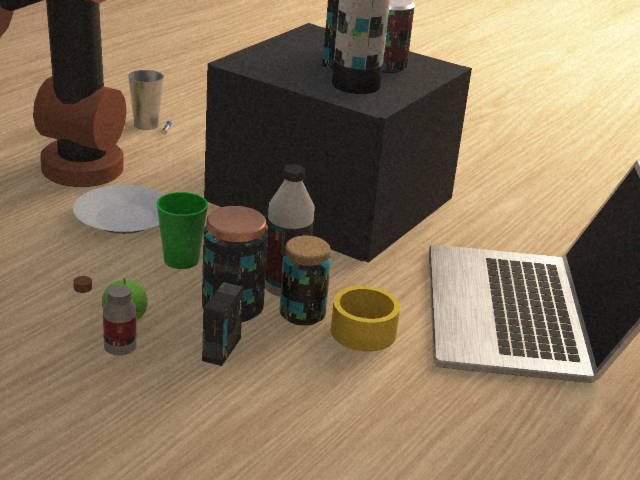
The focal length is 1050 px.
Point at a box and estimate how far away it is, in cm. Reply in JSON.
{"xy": [222, 323], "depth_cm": 134.4}
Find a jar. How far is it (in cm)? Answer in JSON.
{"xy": [236, 255], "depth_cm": 140.6}
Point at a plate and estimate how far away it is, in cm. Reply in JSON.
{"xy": [119, 208], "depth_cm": 172.7}
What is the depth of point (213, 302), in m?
1.35
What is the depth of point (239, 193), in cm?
173.2
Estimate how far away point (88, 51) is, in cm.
170.3
